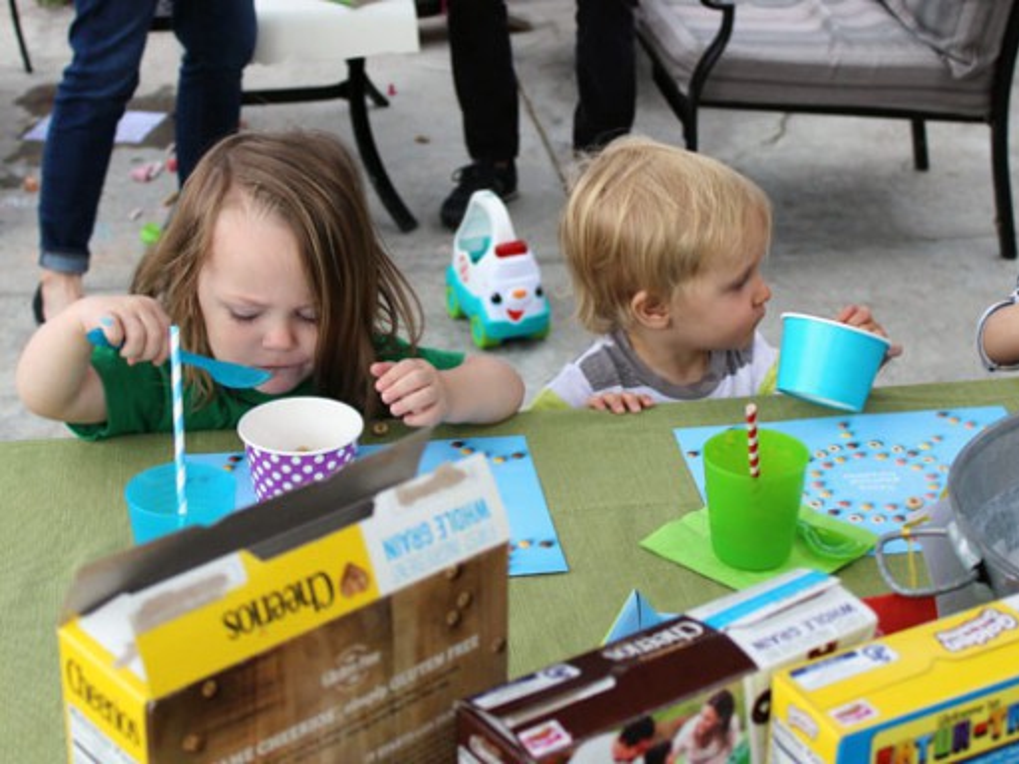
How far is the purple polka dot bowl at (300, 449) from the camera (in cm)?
155.4
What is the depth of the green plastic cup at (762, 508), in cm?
154.8
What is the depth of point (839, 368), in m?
1.884
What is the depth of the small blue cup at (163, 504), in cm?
149.3
